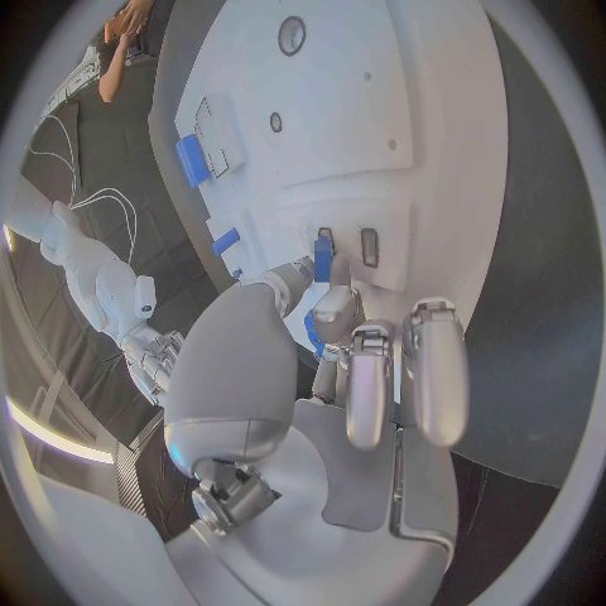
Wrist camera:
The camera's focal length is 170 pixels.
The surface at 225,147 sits 12.8 cm from the camera.
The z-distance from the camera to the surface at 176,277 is 90.1 cm.
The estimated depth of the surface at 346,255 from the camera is 12.6 cm.
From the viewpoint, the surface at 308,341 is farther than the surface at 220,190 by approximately 8.0 cm.
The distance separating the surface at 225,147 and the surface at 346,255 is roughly 14.4 cm.
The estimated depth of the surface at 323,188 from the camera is 11.3 cm.
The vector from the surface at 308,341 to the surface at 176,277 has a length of 105.4 cm.
